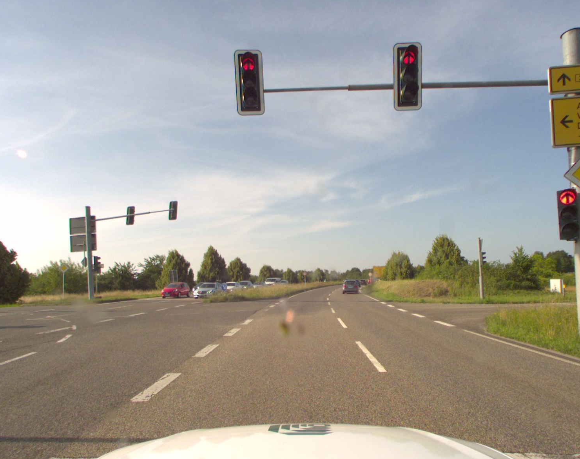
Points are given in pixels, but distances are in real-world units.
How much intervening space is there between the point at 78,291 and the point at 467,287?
5493cm

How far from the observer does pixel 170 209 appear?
94.5ft

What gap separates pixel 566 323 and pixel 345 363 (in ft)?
19.5

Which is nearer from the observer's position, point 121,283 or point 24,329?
point 24,329

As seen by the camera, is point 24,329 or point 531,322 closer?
point 531,322

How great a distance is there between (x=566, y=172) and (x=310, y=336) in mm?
7034

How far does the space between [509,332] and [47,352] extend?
11.4 meters

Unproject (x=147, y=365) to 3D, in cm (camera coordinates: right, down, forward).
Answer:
(-260, 247, 674)

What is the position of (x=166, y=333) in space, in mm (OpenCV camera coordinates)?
(-3702, 3091, 11166)

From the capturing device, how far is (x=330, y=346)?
8514 millimetres

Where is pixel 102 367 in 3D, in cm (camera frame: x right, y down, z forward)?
(-340, 248, 669)

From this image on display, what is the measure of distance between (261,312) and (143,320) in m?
5.73

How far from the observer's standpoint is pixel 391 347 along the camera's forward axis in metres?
8.26

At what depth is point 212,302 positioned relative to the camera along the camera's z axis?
26666 mm

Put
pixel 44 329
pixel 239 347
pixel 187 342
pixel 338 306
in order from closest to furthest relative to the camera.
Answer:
pixel 239 347
pixel 187 342
pixel 44 329
pixel 338 306

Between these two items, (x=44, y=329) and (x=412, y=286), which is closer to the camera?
(x=44, y=329)

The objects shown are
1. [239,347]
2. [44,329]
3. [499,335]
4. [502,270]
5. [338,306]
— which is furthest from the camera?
[502,270]

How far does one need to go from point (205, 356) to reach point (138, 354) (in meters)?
1.49

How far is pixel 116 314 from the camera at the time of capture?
18.3 metres

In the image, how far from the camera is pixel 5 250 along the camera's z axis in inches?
1597

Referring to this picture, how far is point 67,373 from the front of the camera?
616 centimetres

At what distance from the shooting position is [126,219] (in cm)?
2938

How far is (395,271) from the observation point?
197ft
